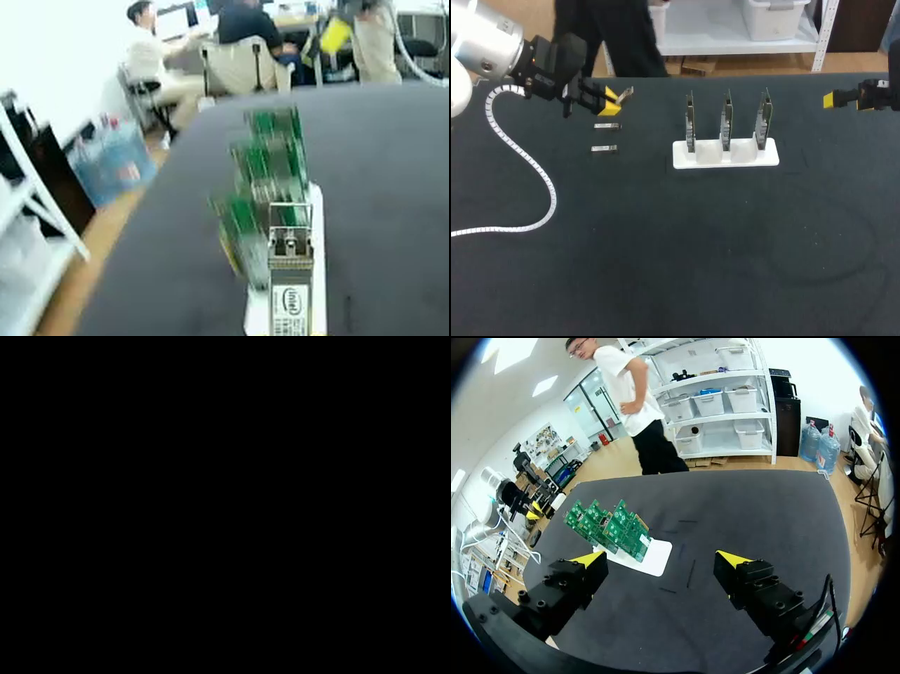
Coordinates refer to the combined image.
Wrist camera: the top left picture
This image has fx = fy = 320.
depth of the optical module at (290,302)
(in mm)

approximately 99 mm

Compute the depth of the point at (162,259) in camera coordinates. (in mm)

approximately 426 mm

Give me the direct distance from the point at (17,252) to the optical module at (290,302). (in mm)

approximately 1624 mm

